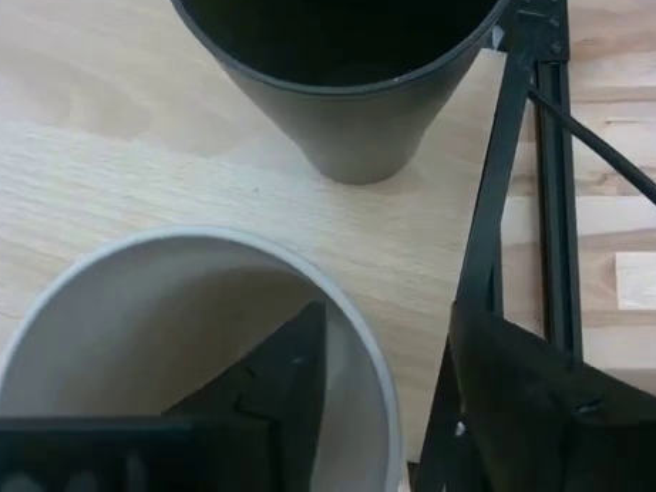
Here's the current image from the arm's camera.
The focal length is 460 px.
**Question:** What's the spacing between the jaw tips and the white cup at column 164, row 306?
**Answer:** The white cup at column 164, row 306 is located 6.8 cm from the end effector's fingertips.

